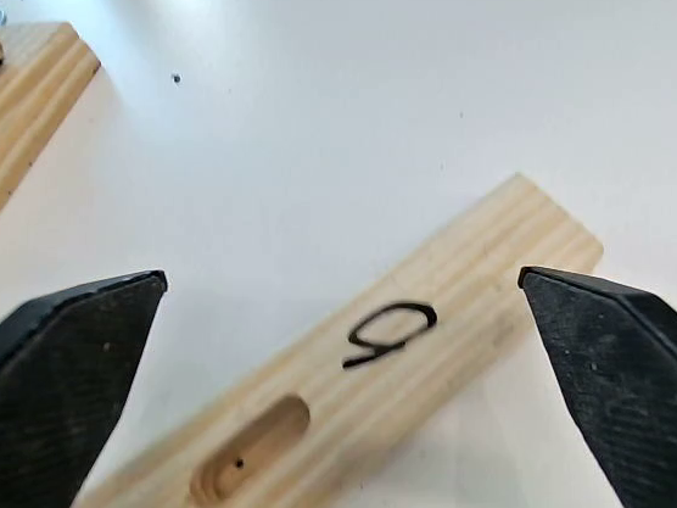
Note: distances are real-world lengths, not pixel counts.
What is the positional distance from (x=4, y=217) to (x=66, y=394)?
0.147 m

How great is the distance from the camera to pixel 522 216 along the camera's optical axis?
135mm

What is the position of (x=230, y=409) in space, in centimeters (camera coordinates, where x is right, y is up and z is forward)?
(-3.1, -4.5, 10.4)

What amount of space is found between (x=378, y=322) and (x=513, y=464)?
5.3cm

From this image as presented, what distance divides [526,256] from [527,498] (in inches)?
2.83

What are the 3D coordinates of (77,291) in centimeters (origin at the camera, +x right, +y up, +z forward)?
(-5.1, -0.7, 7.1)

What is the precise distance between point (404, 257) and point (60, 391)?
0.106 meters

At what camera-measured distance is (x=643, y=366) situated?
0.060 meters

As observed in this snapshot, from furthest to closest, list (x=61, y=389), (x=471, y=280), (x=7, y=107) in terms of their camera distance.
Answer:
(x=7, y=107) > (x=471, y=280) > (x=61, y=389)

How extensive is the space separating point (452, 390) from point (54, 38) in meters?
0.261

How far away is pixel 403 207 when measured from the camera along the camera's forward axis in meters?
0.145

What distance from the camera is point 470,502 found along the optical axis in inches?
3.83

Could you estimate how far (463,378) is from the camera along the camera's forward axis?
0.108 metres

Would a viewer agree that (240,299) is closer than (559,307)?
No

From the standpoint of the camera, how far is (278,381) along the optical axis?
0.354ft

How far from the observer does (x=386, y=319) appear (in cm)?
11.7

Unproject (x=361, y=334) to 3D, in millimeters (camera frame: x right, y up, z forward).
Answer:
(7, -25, 115)

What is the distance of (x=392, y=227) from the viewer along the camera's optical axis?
140mm

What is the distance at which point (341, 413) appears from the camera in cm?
10.2

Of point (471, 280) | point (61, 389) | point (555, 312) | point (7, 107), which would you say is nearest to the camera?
point (61, 389)

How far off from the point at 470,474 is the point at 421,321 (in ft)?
0.144

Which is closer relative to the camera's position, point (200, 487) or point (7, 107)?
point (200, 487)

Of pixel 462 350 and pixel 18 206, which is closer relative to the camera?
pixel 462 350
